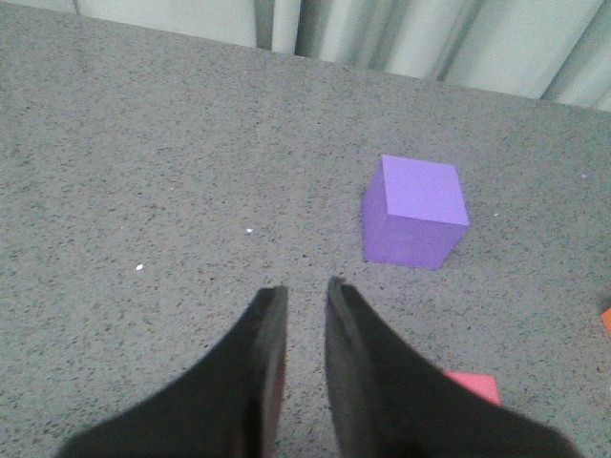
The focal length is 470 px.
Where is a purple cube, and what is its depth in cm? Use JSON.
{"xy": [414, 212], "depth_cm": 33.5}
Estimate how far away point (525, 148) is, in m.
0.508
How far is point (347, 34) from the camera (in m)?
0.538
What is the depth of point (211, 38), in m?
0.535
